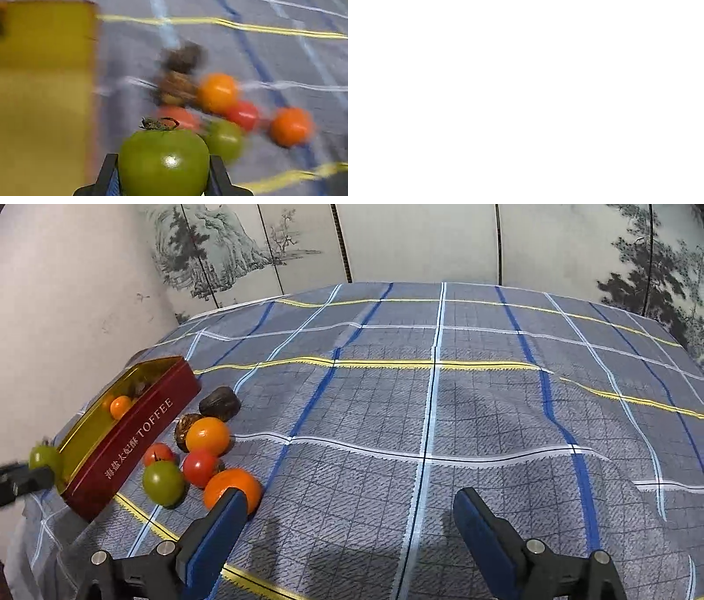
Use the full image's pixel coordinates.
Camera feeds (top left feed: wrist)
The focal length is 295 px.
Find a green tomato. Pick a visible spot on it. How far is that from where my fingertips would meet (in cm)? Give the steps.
Where the fingertips would meet: at (161, 162), depth: about 13.1 cm
Green tomato: at (163, 173), depth: about 10.0 cm
Forward = object depth - fingertip depth = 10.0 - 13.1 = -3.1 cm
Right of the fingertips: about 0.1 cm
Down from the fingertips: about -0.4 cm
Straight-line distance = sqrt(forward^2 + right^2 + down^2) = sqrt((-3.1)^2 + 0.1^2 + (-0.4)^2) = 3.1 cm
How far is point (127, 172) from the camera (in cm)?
10.4
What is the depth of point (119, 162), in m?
0.108
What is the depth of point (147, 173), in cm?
10.1
